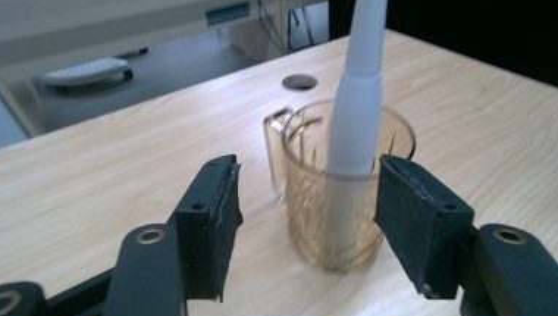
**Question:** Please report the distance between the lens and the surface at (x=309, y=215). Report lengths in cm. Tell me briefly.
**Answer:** The depth is 19.5 cm.

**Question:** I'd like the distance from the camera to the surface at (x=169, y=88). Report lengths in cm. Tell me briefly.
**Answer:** Around 160.8 cm.

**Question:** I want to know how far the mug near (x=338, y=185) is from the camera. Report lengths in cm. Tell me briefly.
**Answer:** It's about 16.6 cm away.

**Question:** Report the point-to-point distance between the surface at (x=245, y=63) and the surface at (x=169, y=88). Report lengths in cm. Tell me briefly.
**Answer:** Approximately 44.8 cm.

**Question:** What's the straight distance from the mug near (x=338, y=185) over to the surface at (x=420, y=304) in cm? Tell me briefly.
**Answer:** They're about 11.4 cm apart.

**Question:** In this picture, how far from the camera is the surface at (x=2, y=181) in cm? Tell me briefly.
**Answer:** Approximately 31.4 cm.

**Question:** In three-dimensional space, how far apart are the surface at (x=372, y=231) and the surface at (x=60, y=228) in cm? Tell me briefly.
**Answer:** approx 25.5 cm

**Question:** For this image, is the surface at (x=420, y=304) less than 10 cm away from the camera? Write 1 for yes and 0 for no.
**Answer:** 0

